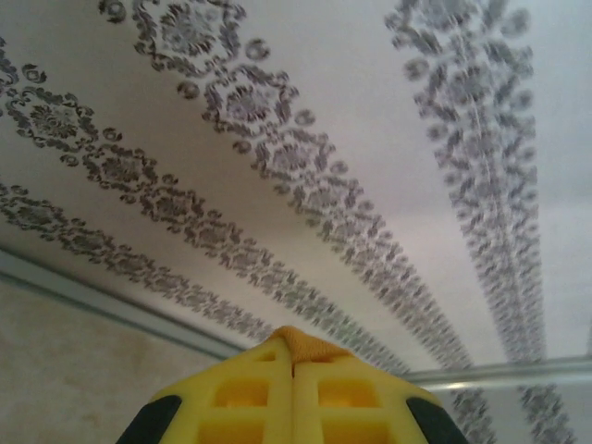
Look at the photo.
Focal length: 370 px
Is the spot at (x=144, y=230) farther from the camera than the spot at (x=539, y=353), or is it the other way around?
spot at (x=539, y=353)

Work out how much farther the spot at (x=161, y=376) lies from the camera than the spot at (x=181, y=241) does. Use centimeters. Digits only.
12.3

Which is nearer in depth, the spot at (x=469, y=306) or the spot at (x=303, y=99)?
spot at (x=303, y=99)

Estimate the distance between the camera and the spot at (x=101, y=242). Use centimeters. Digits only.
40.6

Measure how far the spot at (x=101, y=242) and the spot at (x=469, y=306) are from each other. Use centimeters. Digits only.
50.8

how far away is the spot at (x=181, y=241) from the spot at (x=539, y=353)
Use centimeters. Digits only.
73.0

